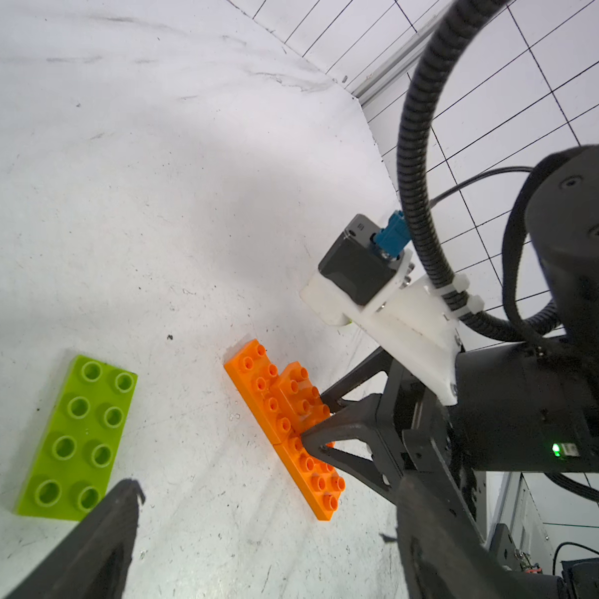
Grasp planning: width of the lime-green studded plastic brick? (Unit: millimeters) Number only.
30
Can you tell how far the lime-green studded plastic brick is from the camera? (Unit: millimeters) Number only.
140
